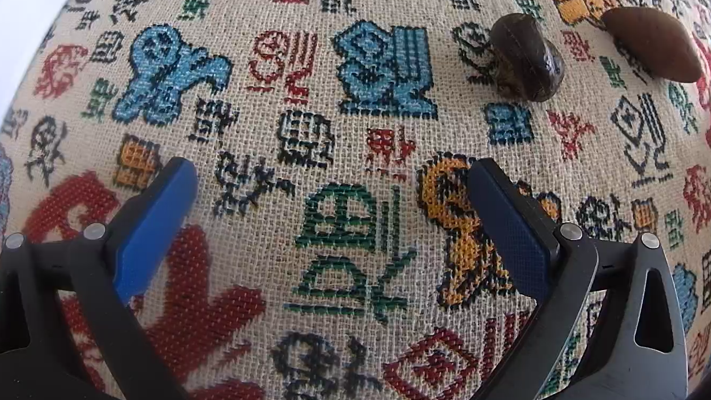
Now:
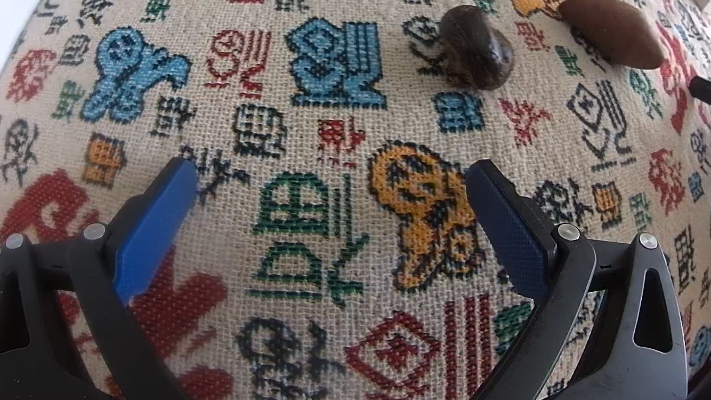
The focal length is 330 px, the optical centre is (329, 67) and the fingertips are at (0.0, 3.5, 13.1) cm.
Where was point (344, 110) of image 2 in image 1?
[394, 119]
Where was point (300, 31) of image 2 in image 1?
[347, 34]
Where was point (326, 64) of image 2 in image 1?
[376, 70]
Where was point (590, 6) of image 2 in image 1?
[633, 16]
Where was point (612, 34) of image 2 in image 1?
[653, 46]
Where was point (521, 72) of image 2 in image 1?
[568, 83]
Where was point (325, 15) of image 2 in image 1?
[373, 18]
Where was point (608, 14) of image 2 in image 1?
[650, 25]
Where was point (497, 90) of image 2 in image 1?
[545, 102]
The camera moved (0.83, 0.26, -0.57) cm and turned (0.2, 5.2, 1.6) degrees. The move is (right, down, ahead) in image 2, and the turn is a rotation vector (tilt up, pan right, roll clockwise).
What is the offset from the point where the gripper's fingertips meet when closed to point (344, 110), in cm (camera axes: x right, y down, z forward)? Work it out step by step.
In image 1: (394, 119)
Lens distortion: small
Corrected for the turn = (394, 119) rotated by (-0.2, -5.2, -1.6) degrees = (365, 118)
Shift in x = 365 - 344 = 21 px
Pixels from centre = 365 - 329 = 36 px
Depth = (focal length × move right - pixels from centre × move ahead) / shift = (330 × 0.83 - 36 × (-0.57)) / 21 = (273.9 - (-20.52)) / 21 = 294.42 / 21 = 14.0 cm
Right of the camera = (x - centre x) × depth / focal length = (344 - 329) × 14.0 / 330 = 0.6 cm
Down from the camera = (y - centre y) × depth / focal length = (110 - 67) × 14.0 / 330 = 1.8 cm
Offset = (right, down, depth) - fingertips = (0.6, 1.8, 14.0) - (0.0, 3.5, 13.1) = (0.6, -1.7, 0.9) cm
If I closed now, would that point be between the fingertips? maybe
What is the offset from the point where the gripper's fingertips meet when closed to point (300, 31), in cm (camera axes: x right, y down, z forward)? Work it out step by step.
In image 1: (347, 34)
Lens distortion: small
Corrected for the turn = (347, 34) rotated by (-0.2, -5.2, -1.6) degrees = (316, 35)
Shift in x = 316 - 300 = 16 px
Pixels from centre = 316 - 329 = -13 px
Depth = (focal length × move right - pixels from centre × move ahead) / shift = (330 × 0.83 - (-13) × (-0.57)) / 16 = (273.9 - 7.41) / 16 = 266.49 / 16 = 16.7 cm
Right of the camera = (x - centre x) × depth / focal length = (300 - 329) × 16.7 / 330 = -1.5 cm
Down from the camera = (y - centre y) × depth / focal length = (31 - 67) × 16.7 / 330 = -1.8 cm
Offset = (right, down, depth) - fingertips = (-1.5, -1.8, 16.7) - (0.0, 3.5, 13.1) = (-1.5, -5.3, 3.6) cm
If I closed now, would that point be between the fingertips? no
